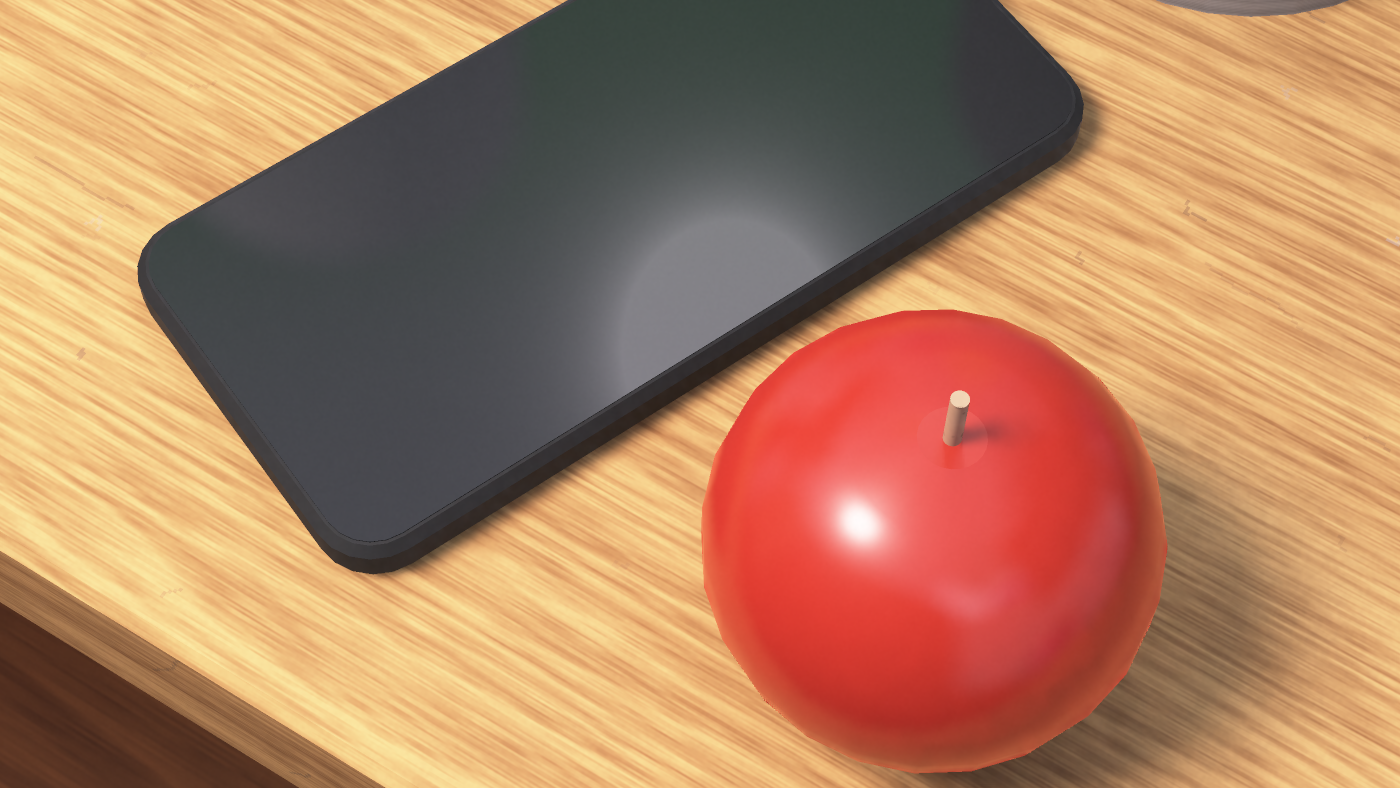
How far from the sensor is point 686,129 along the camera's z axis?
17.15 inches

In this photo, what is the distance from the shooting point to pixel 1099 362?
425 millimetres

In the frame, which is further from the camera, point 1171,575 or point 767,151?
point 767,151

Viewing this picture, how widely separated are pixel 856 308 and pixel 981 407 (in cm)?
7.8

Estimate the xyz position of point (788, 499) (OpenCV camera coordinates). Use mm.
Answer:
(11, 14, 354)

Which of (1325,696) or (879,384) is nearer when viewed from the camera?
(879,384)

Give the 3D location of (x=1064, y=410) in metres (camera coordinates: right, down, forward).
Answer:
(0.048, 0.002, 0.357)

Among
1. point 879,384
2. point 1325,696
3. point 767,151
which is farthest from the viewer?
point 767,151

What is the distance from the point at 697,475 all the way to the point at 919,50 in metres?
0.083

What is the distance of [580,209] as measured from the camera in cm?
42.8

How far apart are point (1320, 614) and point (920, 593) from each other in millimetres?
87

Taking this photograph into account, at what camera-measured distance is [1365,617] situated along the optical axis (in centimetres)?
40.4

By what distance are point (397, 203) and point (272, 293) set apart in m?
0.025

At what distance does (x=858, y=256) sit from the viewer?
42.5 cm

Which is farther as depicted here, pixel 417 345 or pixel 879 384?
pixel 417 345

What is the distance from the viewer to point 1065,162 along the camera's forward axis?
17.47 inches

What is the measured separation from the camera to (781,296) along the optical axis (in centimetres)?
42.1

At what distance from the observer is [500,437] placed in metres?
0.408

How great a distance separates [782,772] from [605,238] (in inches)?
3.53

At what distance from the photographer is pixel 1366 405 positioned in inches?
16.62

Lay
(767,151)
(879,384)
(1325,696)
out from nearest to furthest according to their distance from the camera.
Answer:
(879,384) → (1325,696) → (767,151)

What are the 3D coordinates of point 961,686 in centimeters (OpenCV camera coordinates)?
(3.4, 3.8, 35.0)

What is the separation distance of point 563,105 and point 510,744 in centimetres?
10.7
